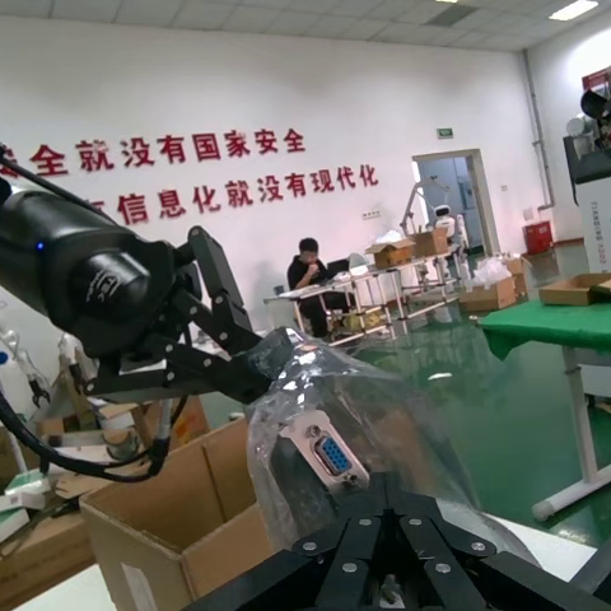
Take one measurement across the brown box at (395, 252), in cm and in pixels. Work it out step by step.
True size: about 39.4 cm
Edges: (374, 257), (413, 249)
Apparent size = sqrt((413 - 374)^2 + (257 - 249)^2) = 40 px
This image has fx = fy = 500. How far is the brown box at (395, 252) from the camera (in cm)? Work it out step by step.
Depth = focal length * true size / apparent size = 500 * 39.4 / 40 = 492.5 cm
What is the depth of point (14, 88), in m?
4.157
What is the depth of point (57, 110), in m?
4.330
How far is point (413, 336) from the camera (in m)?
4.810
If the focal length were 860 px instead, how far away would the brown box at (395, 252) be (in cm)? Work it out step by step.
Depth = focal length * true size / apparent size = 860 * 39.4 / 40 = 847.1 cm
